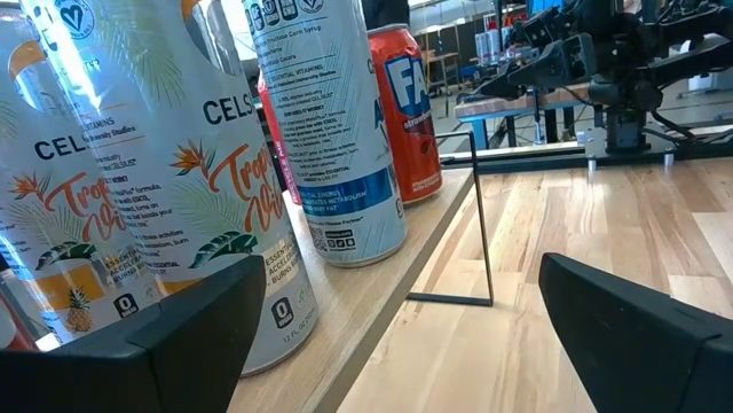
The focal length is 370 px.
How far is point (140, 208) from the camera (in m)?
0.12
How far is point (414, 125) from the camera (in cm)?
25.4
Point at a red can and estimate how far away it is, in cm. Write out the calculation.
Position in the image: (395, 49)
Endpoints: (390, 26), (425, 197)
Size in pixels = sqrt((425 - 390)**2 + (197 - 26)**2) = 175 px
Actual size ~ 11.8 cm
Distance = focal length * actual size / size in pixels = 370 * 11.8 / 175 = 24.9 cm
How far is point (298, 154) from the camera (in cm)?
19.1
